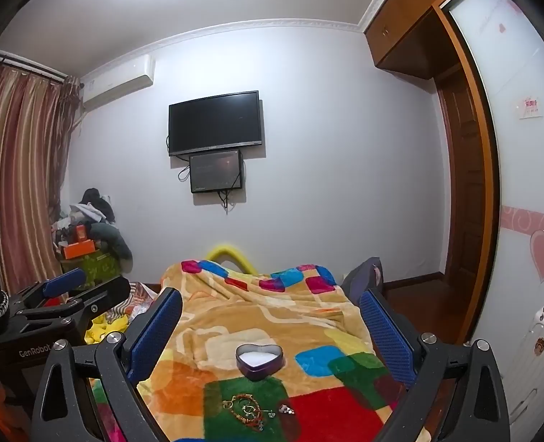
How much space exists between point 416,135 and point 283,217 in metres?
1.424

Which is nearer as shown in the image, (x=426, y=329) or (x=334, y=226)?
(x=426, y=329)

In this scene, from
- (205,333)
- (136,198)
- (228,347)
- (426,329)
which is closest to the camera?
(228,347)

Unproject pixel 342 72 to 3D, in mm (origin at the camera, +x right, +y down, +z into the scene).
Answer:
(600, -1267, 1514)

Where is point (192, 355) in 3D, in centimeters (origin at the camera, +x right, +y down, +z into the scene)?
(-18.2, 30.8, 42.0)

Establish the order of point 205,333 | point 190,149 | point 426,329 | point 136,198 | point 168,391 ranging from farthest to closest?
point 136,198 → point 190,149 → point 426,329 → point 205,333 → point 168,391

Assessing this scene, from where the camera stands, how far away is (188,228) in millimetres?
1684

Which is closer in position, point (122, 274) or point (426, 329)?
point (426, 329)

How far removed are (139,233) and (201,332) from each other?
59.77 inches

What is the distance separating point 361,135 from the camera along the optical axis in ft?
5.222

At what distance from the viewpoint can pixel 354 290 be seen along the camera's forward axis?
58.33 inches

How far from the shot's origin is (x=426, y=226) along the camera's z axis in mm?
1700

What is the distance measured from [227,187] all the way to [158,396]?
4.691 feet

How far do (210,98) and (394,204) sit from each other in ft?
5.573

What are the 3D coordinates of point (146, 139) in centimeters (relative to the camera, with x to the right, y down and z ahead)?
(-105.1, -70.2, 157.9)

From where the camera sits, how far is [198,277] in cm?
87.4

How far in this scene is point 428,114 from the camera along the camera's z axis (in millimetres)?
1554

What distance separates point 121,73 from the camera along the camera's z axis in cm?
133.9

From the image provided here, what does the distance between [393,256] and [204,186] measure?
166.9 centimetres

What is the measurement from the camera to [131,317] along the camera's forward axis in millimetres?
739

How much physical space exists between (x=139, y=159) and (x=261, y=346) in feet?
5.878

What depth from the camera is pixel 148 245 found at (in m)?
1.697

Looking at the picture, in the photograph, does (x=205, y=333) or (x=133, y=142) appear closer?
(x=205, y=333)
